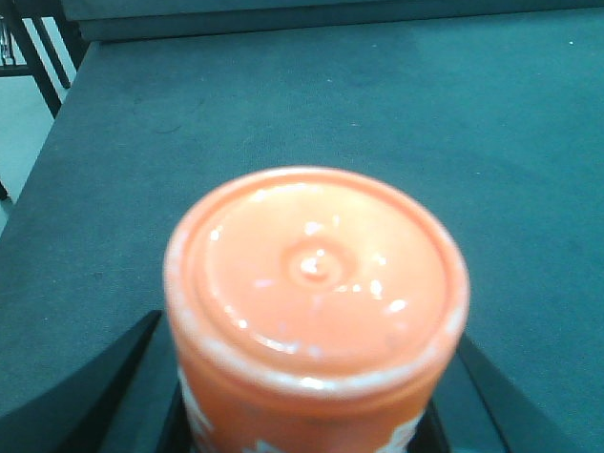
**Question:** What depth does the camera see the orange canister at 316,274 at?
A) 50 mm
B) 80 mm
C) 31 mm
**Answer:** B)

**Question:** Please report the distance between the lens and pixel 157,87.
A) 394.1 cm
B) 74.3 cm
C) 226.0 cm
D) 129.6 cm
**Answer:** B)

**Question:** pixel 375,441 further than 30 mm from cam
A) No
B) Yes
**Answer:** B)

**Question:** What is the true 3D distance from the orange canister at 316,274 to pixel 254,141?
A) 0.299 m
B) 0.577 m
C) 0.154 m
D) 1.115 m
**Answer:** B)

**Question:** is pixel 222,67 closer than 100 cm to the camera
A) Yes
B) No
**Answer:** A)

